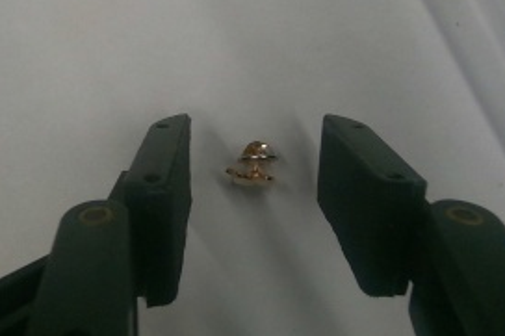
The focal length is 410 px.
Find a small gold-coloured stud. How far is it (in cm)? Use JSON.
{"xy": [255, 160], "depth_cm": 10.6}
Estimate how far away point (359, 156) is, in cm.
7.5
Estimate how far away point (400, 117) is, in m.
0.114
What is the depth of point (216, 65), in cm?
11.3
